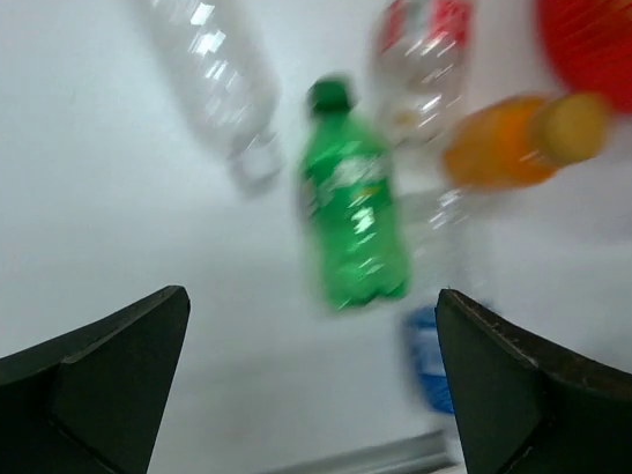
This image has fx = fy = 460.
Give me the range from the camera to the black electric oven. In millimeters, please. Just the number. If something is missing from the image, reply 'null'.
null
Give the depth of the small green plastic bottle relative to the camera. In millimeters, please. Just the number. If something is missing from the image, reply 'null'.
294
Tell me the distance from the viewpoint to point (419,373). In millimeters, please. Just the number.
331
